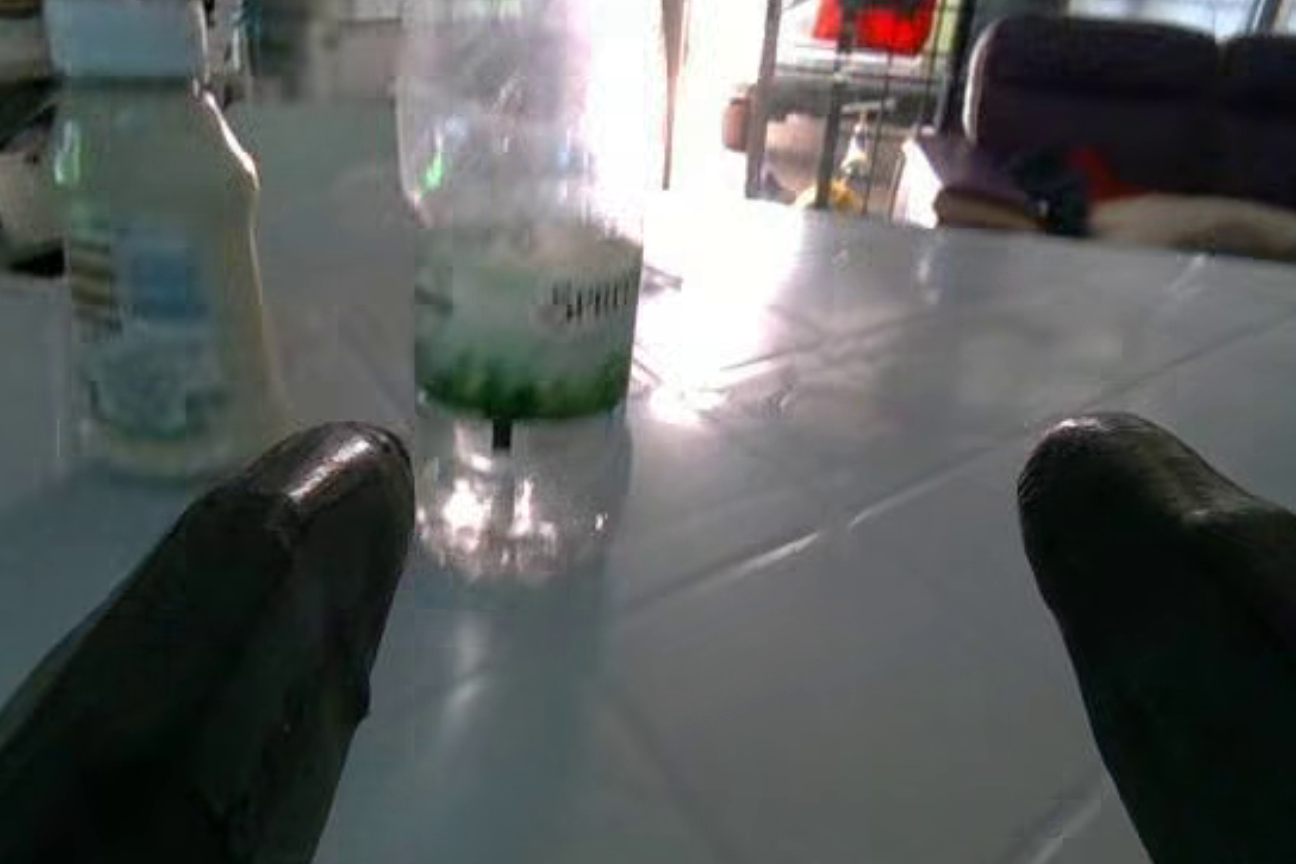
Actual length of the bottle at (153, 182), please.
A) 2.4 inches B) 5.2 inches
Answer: B
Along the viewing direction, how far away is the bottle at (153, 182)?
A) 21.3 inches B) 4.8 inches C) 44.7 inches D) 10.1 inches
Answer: D
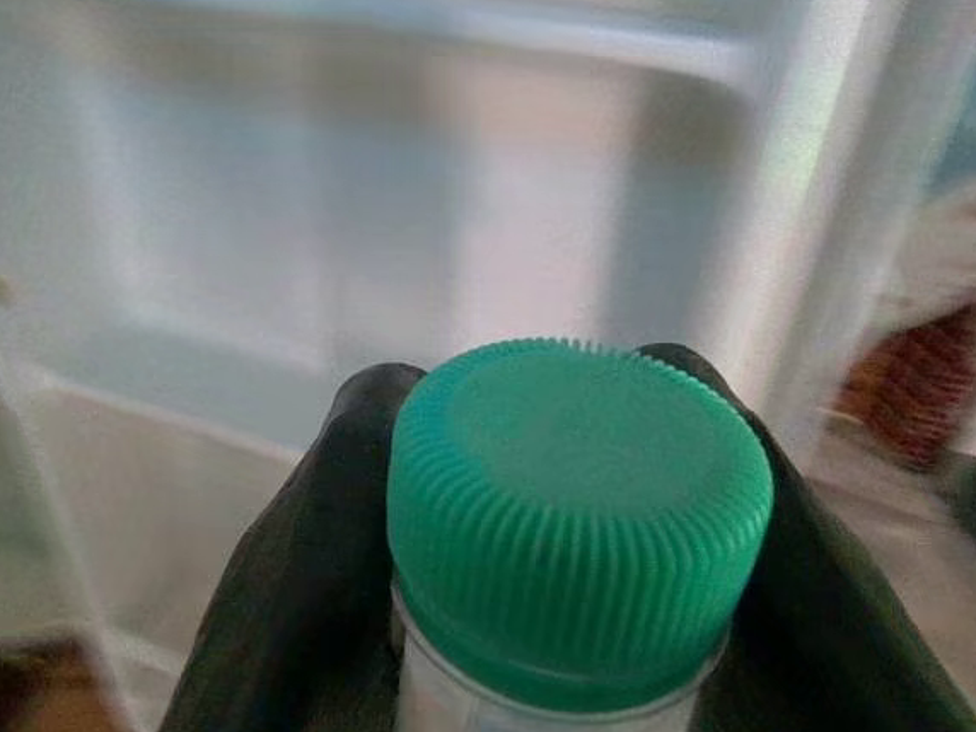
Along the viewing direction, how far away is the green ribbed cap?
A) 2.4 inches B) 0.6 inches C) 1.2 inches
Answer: A
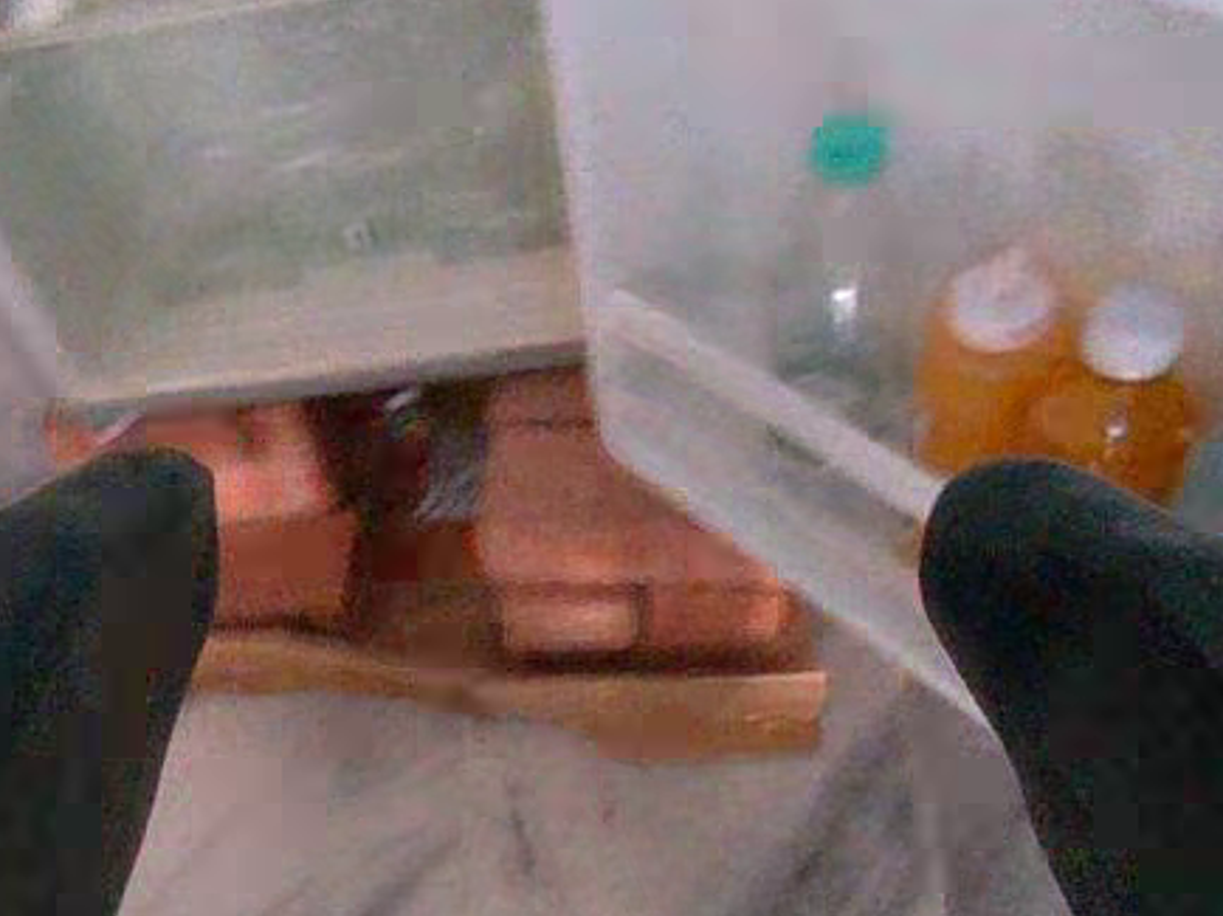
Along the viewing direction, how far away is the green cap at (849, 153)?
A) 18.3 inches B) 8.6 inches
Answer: A
